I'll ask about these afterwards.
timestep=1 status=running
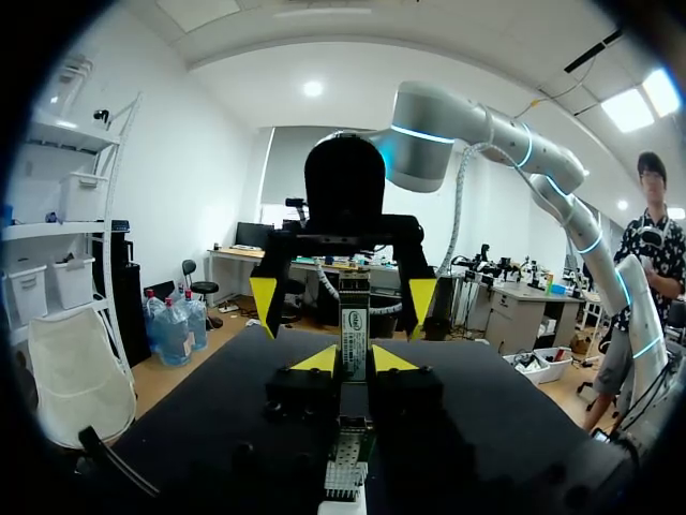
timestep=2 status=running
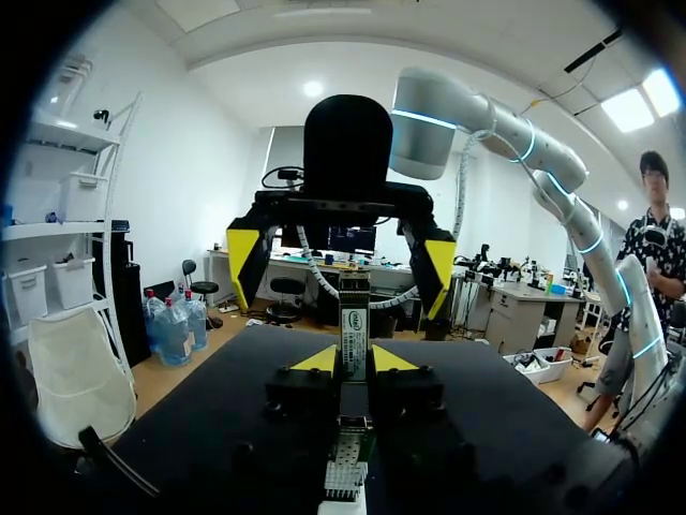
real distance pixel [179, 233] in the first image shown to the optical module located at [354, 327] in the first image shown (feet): 8
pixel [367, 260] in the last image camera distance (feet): 9
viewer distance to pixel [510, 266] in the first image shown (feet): 6
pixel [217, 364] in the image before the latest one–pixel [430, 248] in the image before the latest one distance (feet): 9
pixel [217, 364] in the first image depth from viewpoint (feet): 1
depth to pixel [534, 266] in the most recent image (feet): 7
